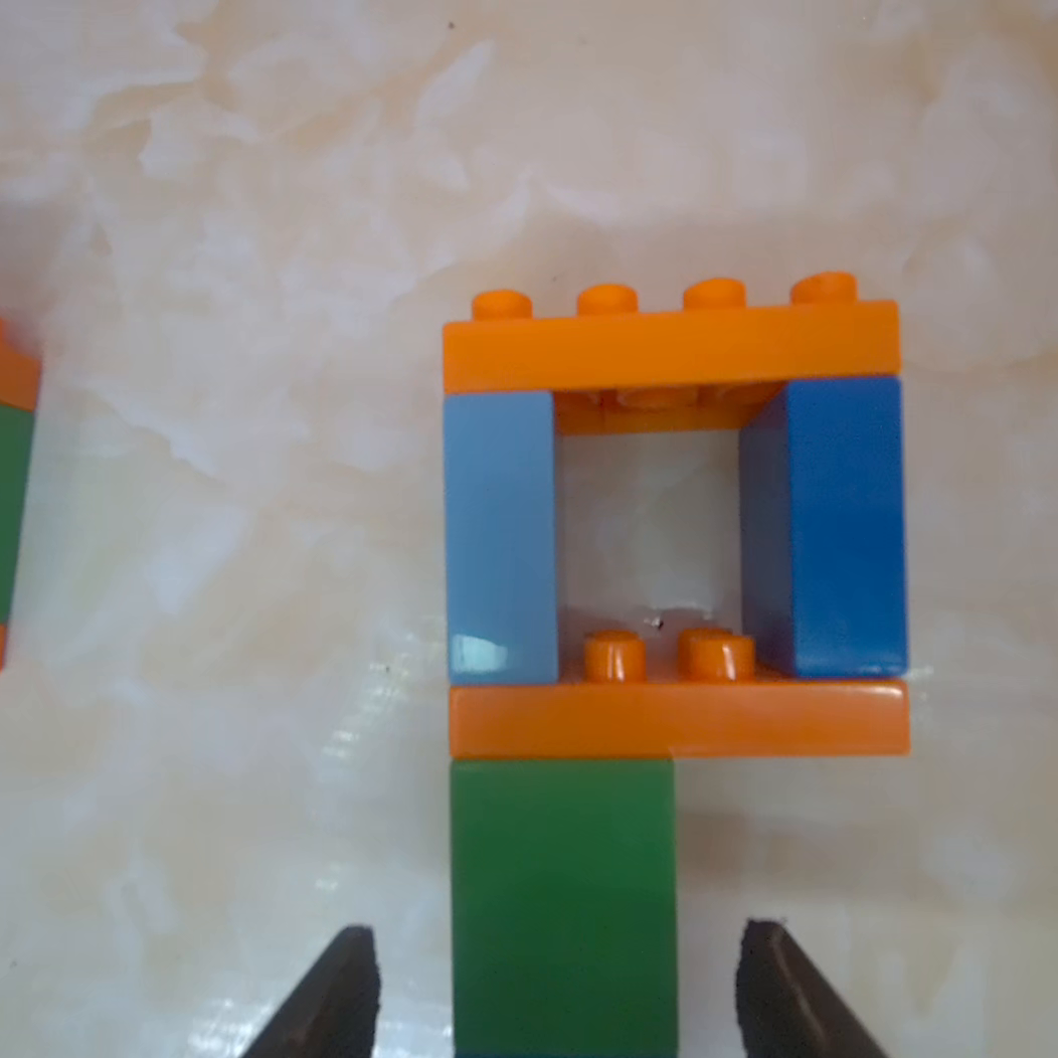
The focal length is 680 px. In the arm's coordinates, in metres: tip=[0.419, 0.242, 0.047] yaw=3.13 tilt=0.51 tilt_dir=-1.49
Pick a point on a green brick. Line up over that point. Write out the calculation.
Green brick: at (563, 832)
Where the gripper would land: (556, 968)
Gap right in the picture ~ 0.001 m
Gap up in the picture ~ 0.018 m
Picture right, in the arm's axes = (cos(yaw), sin(yaw)) = (cos(3.13), sin(3.13)) = (-1.000, 0.012)
Picture up, in the arm's axes = (-sin(yaw), cos(yaw)) = (-0.012, -1.000)
Move = gap right * picture right + gap up * picture up = 0.001 * (-1.000, 0.012) + 0.018 * (-0.012, -1.000) = (-0.001, -0.018) m
Goal = tip + move = (0.419, 0.242) + (-0.001, -0.018) = (0.418, 0.224) m
Length of the move = sqrt((-0.001)**2 + (-0.018)**2) = 0.018 m
Lined up before the move (within 0.02 m)? 0.018 < 0.02, so yes
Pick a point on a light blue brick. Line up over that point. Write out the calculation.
Light blue brick: at (503, 575)
Where the gripper would land: (556, 968)
Gap right in the picture ~ -0.009 m
Gap up in the picture ~ 0.052 m
Picture right, in the arm's axes = (cos(yaw), sin(yaw)) = (cos(3.13), sin(3.13)) = (-1.000, 0.012)
Picture up, in the arm's axes = (-sin(yaw), cos(yaw)) = (-0.012, -1.000)
Move = gap right * picture right + gap up * picture up = -0.009 * (-1.000, 0.012) + 0.052 * (-0.012, -1.000) = (0.008, -0.052) m
Goal = tip + move = (0.419, 0.242) + (0.008, -0.052) = (0.427, 0.190) m
Length of the move = sqrt(0.008**2 + (-0.052)**2) = 0.053 m
Lined up before the move (within 0.02 m)? 0.053 >= 0.02, so no
